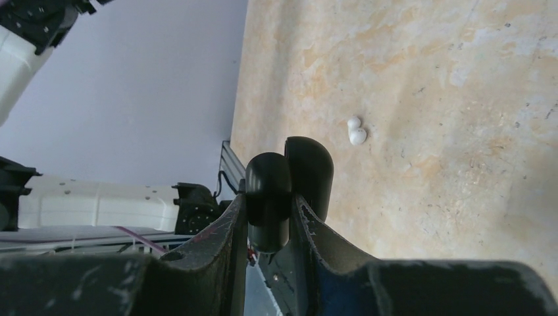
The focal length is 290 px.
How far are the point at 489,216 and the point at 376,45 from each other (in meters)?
0.176

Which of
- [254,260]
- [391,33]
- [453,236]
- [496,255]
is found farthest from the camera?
[254,260]

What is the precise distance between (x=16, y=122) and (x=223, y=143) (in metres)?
0.446

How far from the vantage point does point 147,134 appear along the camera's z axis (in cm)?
70.3

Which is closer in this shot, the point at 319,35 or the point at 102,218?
the point at 319,35

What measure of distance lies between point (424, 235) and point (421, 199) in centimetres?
2.8

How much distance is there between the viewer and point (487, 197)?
0.177m

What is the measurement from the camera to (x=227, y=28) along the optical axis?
67.9 centimetres

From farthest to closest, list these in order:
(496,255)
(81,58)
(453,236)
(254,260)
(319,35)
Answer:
1. (81,58)
2. (254,260)
3. (319,35)
4. (453,236)
5. (496,255)

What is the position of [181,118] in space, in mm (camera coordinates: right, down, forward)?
(-247, -104, 722)

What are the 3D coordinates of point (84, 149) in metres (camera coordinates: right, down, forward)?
(-0.456, -0.024, 0.661)

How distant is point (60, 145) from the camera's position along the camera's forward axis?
638mm

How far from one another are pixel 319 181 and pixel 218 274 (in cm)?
8.6

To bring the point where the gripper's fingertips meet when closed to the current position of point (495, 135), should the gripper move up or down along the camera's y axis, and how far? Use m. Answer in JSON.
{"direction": "up", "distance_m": 0.035}

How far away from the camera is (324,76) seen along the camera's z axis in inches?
13.70

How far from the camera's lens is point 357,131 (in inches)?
10.84

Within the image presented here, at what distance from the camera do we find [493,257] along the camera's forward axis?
6.84 inches

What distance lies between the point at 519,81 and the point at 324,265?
17.9 centimetres

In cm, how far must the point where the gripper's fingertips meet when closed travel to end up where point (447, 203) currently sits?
13.6

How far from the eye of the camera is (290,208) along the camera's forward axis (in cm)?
13.8

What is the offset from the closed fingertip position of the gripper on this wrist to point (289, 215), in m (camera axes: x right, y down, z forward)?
(0.009, 0.007, -0.009)

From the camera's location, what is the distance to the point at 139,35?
0.617 meters

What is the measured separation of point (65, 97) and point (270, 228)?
0.676 metres

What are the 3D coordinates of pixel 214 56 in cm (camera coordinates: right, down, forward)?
(-15.7, -25.1, 69.4)

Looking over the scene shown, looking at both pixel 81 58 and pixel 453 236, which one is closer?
pixel 453 236

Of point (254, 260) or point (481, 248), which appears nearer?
point (481, 248)

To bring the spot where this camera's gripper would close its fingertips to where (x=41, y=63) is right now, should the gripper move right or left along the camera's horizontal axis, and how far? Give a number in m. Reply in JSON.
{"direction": "left", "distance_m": 0.266}
